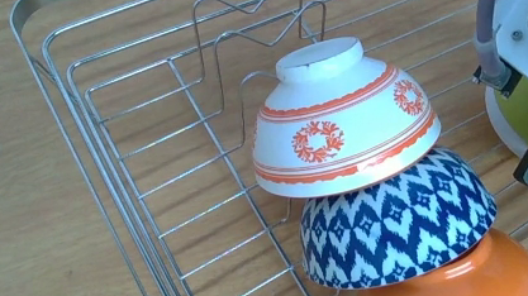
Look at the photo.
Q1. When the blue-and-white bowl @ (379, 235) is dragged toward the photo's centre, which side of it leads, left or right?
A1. left

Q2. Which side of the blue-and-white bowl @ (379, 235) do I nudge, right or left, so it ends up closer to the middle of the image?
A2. right

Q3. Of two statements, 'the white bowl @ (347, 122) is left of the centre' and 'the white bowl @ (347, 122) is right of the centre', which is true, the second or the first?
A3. the second

